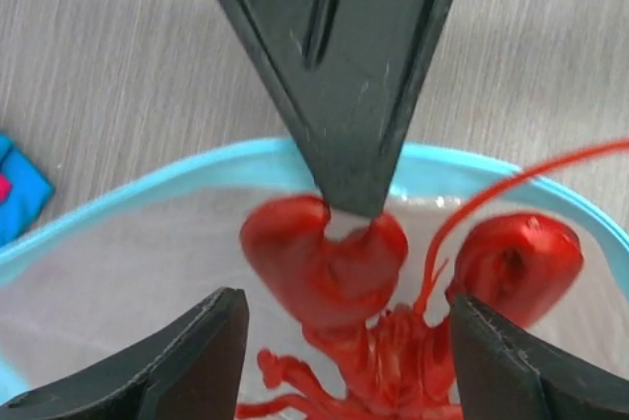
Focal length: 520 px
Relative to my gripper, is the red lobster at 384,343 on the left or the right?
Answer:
Right.
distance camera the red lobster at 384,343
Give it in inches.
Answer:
8 inches.
